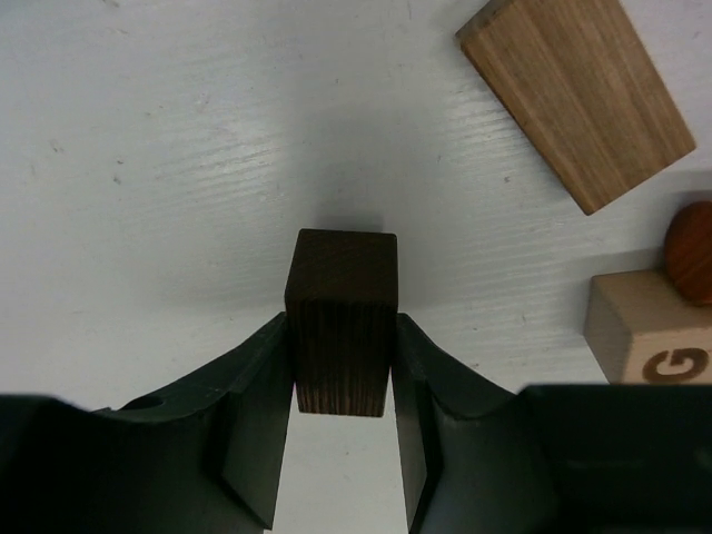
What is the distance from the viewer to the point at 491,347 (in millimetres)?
169

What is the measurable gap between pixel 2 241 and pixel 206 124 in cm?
9.0

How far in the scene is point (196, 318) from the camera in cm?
16.6

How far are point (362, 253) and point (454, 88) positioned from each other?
0.051 metres

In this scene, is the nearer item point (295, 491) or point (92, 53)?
point (92, 53)

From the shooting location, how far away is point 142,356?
179mm

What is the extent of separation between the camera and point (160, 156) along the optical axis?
0.129 m

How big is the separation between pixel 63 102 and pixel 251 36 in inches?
2.31

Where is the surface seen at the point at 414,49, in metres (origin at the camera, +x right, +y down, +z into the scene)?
(0.013, -0.057, 0.110)

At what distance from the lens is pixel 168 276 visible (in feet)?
0.508

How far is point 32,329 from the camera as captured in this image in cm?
17.3

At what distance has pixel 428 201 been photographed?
134 millimetres

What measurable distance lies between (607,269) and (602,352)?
0.028 m

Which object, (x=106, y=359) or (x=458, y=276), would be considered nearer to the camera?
(x=458, y=276)

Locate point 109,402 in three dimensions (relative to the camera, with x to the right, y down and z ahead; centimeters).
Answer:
(-11.7, 6.1, 19.8)

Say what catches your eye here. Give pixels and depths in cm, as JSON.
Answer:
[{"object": "dark block", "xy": [343, 279], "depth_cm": 12.0}, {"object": "bar", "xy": [573, 94], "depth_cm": 10.1}]

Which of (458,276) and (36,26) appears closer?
(36,26)

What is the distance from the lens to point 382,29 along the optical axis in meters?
0.108
